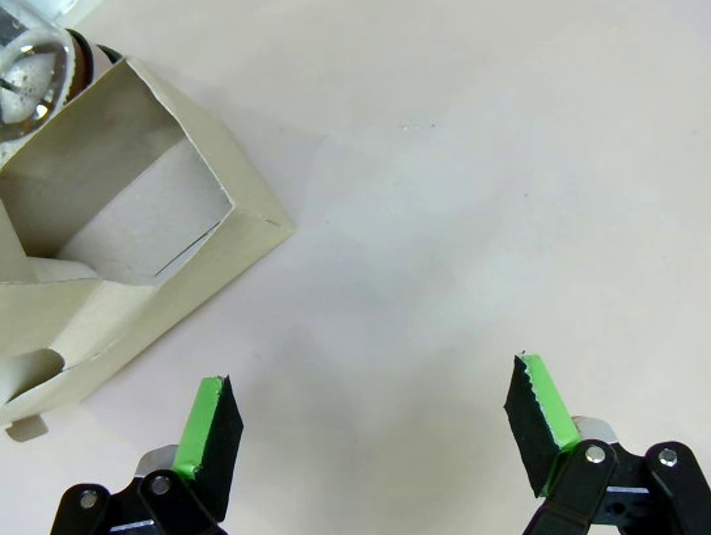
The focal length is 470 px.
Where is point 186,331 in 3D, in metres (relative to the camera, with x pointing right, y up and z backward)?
(-0.093, -0.035, -0.249)

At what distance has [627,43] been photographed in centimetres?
22.7

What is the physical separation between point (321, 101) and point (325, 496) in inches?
8.39

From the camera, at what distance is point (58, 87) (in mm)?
176

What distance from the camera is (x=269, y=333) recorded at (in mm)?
244

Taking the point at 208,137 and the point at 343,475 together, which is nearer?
the point at 208,137

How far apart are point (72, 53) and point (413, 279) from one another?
202 mm

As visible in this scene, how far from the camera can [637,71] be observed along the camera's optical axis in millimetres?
226

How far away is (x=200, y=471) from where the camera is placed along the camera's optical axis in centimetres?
9.8

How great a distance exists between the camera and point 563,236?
22.9 cm

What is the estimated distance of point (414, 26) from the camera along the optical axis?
24.2 centimetres

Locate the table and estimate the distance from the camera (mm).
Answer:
(477, 148), 236 mm

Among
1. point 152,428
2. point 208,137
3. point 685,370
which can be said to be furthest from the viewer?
point 152,428

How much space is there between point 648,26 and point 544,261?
16.7 centimetres

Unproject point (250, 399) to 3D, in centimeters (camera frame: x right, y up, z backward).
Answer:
(-5.6, -7.0, -24.3)

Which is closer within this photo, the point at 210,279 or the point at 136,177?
the point at 210,279

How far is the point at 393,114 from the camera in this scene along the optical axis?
0.242 meters

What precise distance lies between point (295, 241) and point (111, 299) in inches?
4.13
